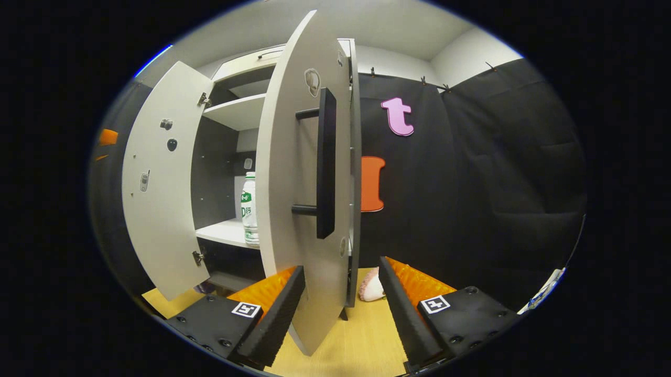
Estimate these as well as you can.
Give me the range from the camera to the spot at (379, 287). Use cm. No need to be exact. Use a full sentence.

From where the picture was taken, the spot at (379, 287) is about 52 centimeters away.

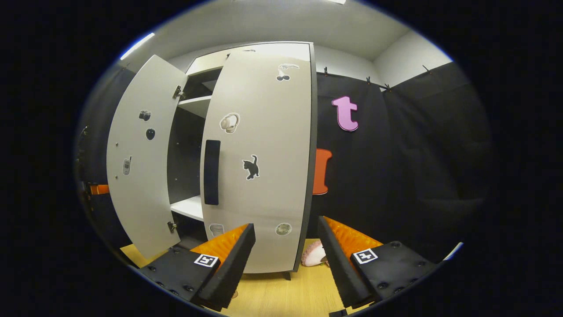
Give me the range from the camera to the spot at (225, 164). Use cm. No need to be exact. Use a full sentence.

From where the picture was taken, the spot at (225, 164) is about 34 centimeters away.

